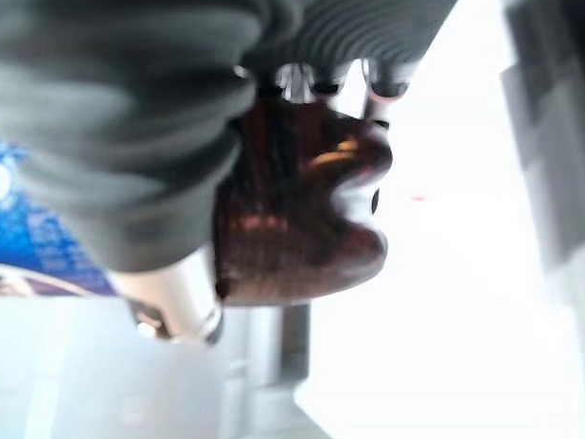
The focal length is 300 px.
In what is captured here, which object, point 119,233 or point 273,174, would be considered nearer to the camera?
point 119,233

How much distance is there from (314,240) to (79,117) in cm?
6.8

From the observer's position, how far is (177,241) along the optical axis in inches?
2.56

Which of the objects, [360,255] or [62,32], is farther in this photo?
[360,255]

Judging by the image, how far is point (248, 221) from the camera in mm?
89

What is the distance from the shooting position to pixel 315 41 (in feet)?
0.260

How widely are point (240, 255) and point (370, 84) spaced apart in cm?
8.1

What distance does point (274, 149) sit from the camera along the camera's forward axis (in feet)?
0.315

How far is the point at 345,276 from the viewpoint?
0.329 feet

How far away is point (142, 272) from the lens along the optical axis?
2.68 inches

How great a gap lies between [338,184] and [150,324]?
7.1 centimetres

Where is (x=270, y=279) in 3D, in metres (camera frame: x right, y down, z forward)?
(-0.007, 0.019, 0.095)

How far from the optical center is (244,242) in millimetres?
90

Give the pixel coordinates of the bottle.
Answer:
(300,206)

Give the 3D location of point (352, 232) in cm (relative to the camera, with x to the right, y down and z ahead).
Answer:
(2.0, 0.4, 10.0)

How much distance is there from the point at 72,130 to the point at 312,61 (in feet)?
0.225

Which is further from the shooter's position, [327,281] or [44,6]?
[327,281]

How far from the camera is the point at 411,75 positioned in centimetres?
10.9
